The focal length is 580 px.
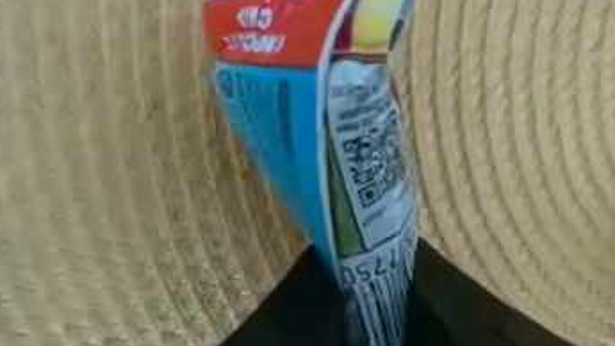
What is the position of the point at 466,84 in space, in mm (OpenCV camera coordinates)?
(32, -18, 114)

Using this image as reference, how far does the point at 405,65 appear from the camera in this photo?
110 millimetres

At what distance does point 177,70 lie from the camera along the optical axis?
10.2 cm

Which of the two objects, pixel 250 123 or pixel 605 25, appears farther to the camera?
pixel 605 25

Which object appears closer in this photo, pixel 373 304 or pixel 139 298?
pixel 373 304

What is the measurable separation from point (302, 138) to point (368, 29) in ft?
0.055

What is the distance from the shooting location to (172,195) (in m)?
0.108

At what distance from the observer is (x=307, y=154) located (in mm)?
79

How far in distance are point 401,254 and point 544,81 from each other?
2.28 inches

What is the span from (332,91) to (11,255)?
0.224ft

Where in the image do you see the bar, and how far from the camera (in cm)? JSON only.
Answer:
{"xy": [325, 125], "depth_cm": 7.7}

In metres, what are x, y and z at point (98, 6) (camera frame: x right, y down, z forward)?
(-0.035, -0.028, 0.096)

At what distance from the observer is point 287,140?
0.262ft

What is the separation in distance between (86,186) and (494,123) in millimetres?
80

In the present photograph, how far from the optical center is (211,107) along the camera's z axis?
0.104 m

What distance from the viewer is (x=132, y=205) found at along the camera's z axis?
0.350ft

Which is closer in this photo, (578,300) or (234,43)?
(234,43)

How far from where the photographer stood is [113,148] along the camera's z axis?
10.3 cm
